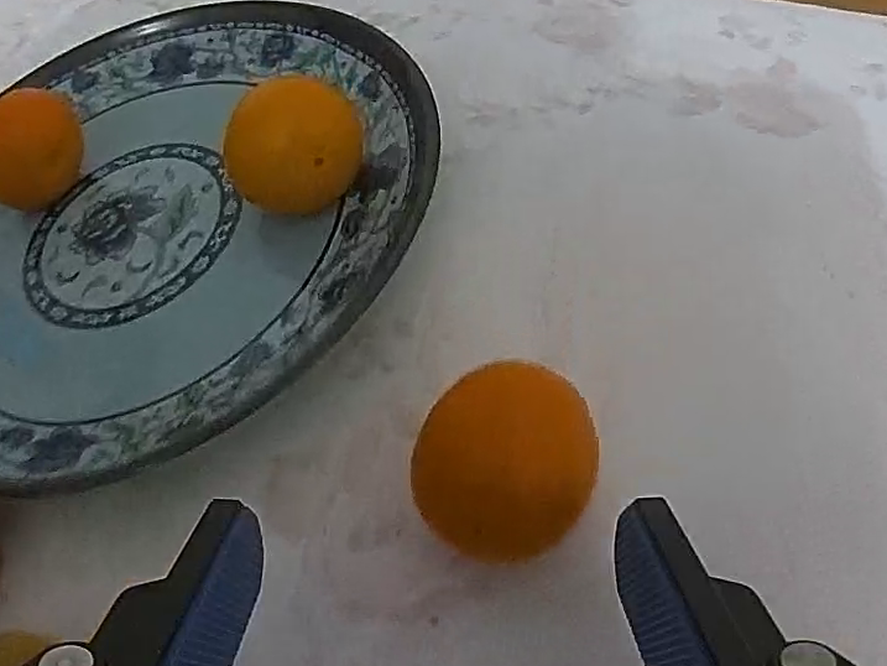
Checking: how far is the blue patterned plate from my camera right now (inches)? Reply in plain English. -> The blue patterned plate sits about 6.8 inches away.
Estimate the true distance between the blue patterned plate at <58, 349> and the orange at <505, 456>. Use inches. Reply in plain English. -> Looks like 4.7 inches.
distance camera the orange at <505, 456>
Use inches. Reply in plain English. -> Around 4.7 inches.
